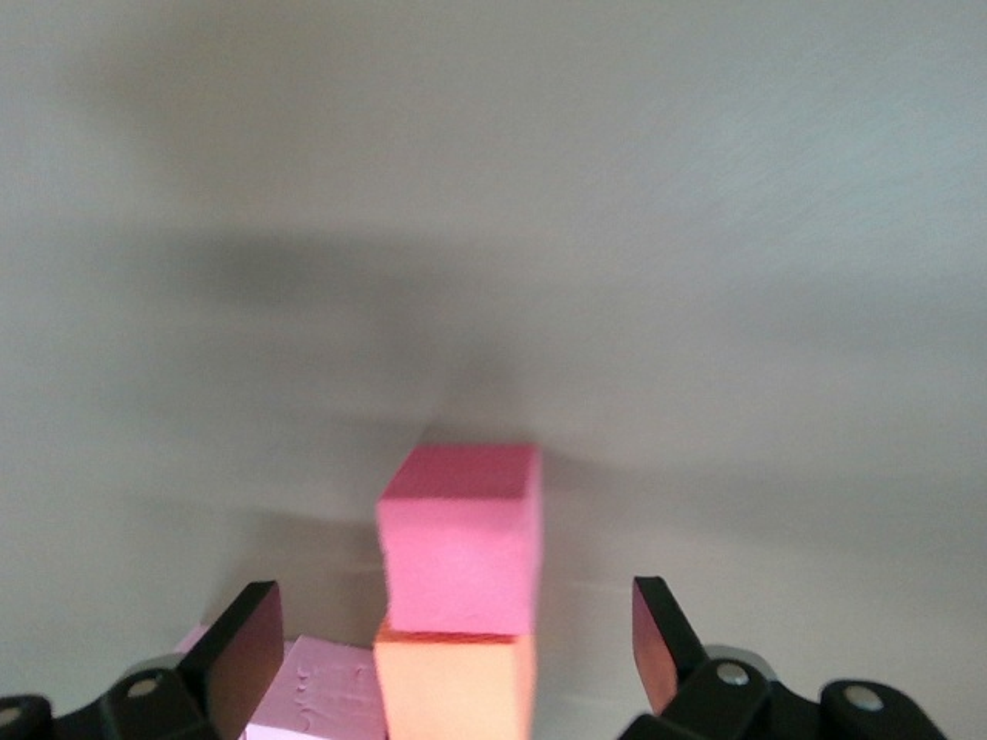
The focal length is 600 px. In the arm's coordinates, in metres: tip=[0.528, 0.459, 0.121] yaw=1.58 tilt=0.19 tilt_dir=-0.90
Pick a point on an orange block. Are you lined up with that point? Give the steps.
Orange block: pixel (455, 688)
Going straight down, the gripper lands at: (495, 482)
Offset right in the picture ≈ -0.015 m
Offset up in the picture ≈ -0.085 m
Picture right, in the arm's axes = (cos(yaw), sin(yaw)) = (cos(1.58), sin(1.58)) = (-0.009, 1.000)
Picture up, in the arm's axes = (-sin(yaw), cos(yaw)) = (-1.000, -0.009)
Move = offset right * picture right + offset up * picture up = -0.015 * (-0.009, 1.000) + (-0.085) * (-1.000, -0.009) = (0.085, -0.014) m
Goal = tip + move = (0.528, 0.459) + (0.085, -0.014) = (0.613, 0.445) m
Distance to move = sqrt(0.085^2 + (-0.014)^2) = 0.086 m
Lined up (within 0.02 m)? 0.086 >= 0.02, so no
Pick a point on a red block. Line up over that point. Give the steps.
Red block: pixel (461, 537)
Going straight down, the gripper lands at: (495, 482)
Offset right in the picture ≈ -0.011 m
Offset up in the picture ≈ -0.017 m
Picture right, in the arm's axes = (cos(yaw), sin(yaw)) = (cos(1.58), sin(1.58)) = (-0.009, 1.000)
Picture up, in the arm's axes = (-sin(yaw), cos(yaw)) = (-1.000, -0.009)
Move = offset right * picture right + offset up * picture up = -0.011 * (-0.009, 1.000) + (-0.017) * (-1.000, -0.009) = (0.017, -0.011) m
Goal = tip + move = (0.528, 0.459) + (0.017, -0.011) = (0.545, 0.448) m
Distance to move = sqrt(0.017^2 + (-0.011)^2) = 0.02025 m
Lined up before the move (within 0.02 m)? 0.02025 >= 0.02, so no
